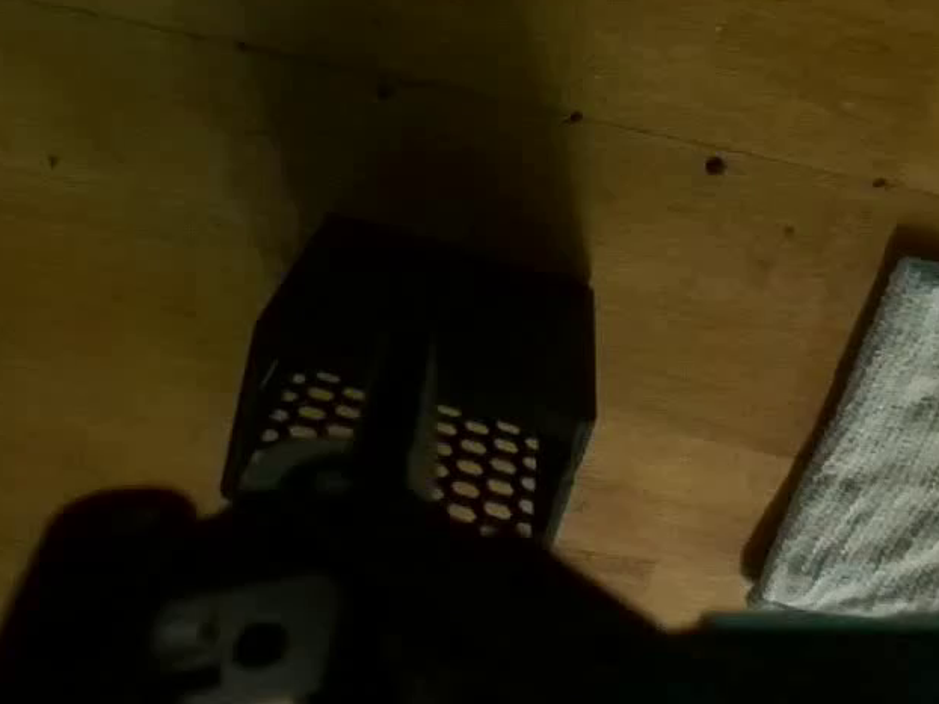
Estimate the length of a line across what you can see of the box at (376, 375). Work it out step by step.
Real size ≈ 13.6 cm
Edge pixels: (250, 350), (595, 419)
Apparent size = √((595 − 250)² + (419 − 350)²) = 352 px
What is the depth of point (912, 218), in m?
0.523
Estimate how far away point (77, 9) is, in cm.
51.5
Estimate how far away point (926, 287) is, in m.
0.528
